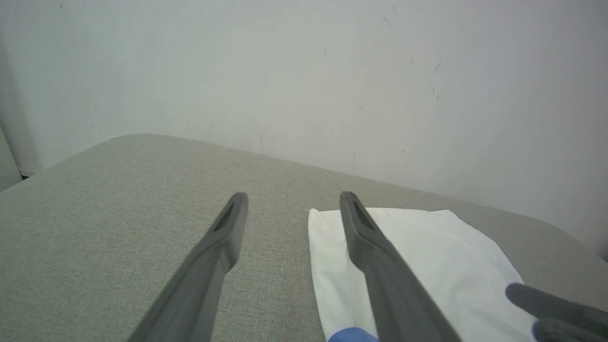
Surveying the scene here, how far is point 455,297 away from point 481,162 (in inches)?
21.43

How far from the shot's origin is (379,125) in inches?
24.35

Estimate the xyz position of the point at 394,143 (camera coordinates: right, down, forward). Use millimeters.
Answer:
(249, -57, 639)

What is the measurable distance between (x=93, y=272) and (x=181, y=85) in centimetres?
51.2

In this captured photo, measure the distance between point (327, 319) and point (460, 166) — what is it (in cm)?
63.9

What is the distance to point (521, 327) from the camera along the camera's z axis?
233mm

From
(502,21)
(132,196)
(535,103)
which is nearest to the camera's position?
(132,196)

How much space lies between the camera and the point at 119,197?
0.950 feet

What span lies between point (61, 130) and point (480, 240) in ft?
3.49

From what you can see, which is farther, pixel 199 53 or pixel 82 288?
pixel 199 53

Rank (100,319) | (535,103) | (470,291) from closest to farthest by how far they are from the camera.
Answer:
(100,319)
(470,291)
(535,103)

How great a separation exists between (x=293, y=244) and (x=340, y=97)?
1.404ft

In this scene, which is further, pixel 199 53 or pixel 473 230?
pixel 199 53

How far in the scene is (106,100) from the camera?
624mm

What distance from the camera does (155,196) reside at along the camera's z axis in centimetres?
30.1

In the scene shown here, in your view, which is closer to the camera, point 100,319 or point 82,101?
point 100,319

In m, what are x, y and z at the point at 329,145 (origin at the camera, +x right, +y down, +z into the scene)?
(0.074, -0.052, 0.651)

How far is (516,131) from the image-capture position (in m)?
0.61

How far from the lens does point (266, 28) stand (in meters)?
0.53

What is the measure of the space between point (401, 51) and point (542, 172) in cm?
56.4

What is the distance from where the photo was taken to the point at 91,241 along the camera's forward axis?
228mm

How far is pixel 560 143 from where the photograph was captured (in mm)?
615

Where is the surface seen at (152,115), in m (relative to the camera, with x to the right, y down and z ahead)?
(-0.412, -0.134, 0.637)
